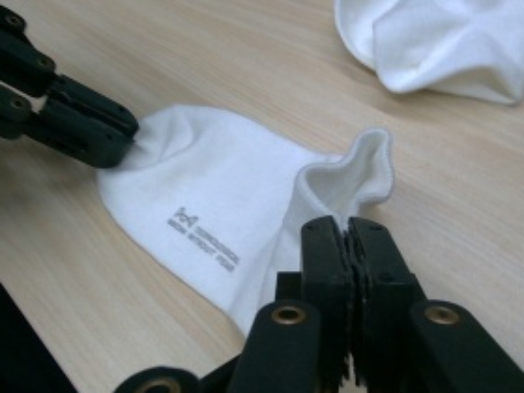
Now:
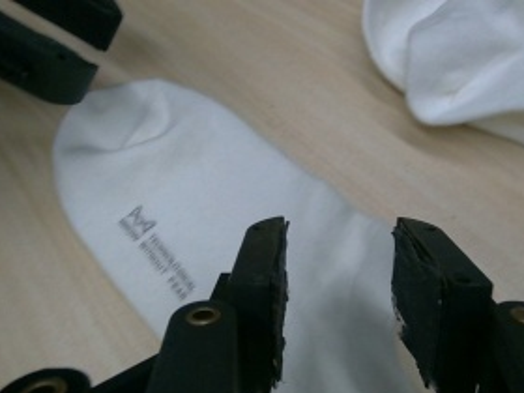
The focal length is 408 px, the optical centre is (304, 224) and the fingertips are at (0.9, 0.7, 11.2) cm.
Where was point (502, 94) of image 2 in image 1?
[455, 59]
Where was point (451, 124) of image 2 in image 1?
[416, 90]
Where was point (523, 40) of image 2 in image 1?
[470, 15]
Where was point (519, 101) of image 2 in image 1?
[469, 62]
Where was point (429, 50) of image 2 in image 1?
[391, 33]
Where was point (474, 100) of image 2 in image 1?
[433, 68]
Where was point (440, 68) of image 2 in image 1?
[402, 46]
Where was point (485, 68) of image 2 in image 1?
[441, 42]
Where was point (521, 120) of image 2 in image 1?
[475, 79]
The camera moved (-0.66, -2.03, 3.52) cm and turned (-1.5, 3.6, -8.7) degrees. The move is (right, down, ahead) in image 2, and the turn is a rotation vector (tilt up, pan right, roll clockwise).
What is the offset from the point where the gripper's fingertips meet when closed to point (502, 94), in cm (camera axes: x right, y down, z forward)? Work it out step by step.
Same point in image 1: (455, 59)
Lens distortion: small
Corrected for the turn = (455, 59) rotated by (1.5, -3.6, 8.7) degrees = (451, 73)
Parallax in x = 451 - 502 = -51 px
Pixels from centre = 451 - 304 = 147 px
Depth = (focal length * move right - pixels from centre * move ahead) / parallax = (408 * (-0.66) - 147 * 3.52) / (-51) = (-269.28 - 517.44) / (-51) = -786.72 / (-51) = 15.4 cm
Right of the camera = (x - centre x) * depth / focal length = (502 - 304) * 15.4 / 408 = 7.5 cm
Down from the camera = (y - centre y) * depth / focal length = (94 - 224) * 15.4 / 408 = -4.9 cm
From the fingertips = (right, down, depth) - fingertips = (7.5, -4.9, 15.4) - (0.9, 0.7, 11.2) = (6.6, -5.6, 4.2) cm
Would closing now pinch that exact spot? no
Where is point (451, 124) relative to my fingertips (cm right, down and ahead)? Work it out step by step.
Same point in image 1: (416, 90)
Lens distortion: small
Corrected for the turn = (416, 90) rotated by (1.5, -3.6, 8.7) degrees = (409, 97)
Parallax in x = 409 - 451 = -42 px
Pixels from centre = 409 - 304 = 105 px
Depth = (focal length * move right - pixels from centre * move ahead) / parallax = (408 * (-0.66) - 105 * 3.52) / (-42) = (-269.28 - 369.6) / (-42) = -638.88 / (-42) = 15.2 cm
Right of the camera = (x - centre x) * depth / focal length = (451 - 304) * 15.2 / 408 = 5.5 cm
Down from the camera = (y - centre y) * depth / focal length = (124 - 224) * 15.2 / 408 = -3.7 cm
From the fingertips = (right, down, depth) - fingertips = (5.5, -3.7, 15.2) - (0.9, 0.7, 11.2) = (4.6, -4.4, 4.0) cm
Would closing now pinch that exact spot? no
